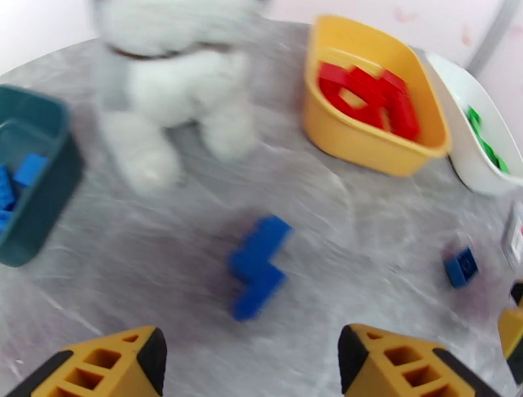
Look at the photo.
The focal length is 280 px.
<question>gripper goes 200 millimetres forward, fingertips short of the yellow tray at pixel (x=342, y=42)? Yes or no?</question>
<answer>yes</answer>
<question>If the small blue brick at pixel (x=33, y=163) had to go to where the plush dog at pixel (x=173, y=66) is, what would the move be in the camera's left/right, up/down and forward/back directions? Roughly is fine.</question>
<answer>right 158 millimetres, up 46 millimetres, back 42 millimetres</answer>
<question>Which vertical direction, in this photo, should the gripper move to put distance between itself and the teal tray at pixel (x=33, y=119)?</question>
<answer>down</answer>
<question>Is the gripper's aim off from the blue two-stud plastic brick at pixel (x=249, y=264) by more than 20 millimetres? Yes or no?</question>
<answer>yes</answer>
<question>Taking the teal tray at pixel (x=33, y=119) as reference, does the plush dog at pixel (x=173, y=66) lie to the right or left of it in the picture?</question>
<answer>right</answer>
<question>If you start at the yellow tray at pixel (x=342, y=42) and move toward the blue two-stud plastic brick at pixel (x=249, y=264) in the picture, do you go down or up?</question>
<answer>down</answer>
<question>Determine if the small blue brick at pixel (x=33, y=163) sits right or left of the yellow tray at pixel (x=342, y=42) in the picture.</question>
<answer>left</answer>
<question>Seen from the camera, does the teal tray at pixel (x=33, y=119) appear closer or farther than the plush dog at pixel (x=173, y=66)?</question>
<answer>farther</answer>
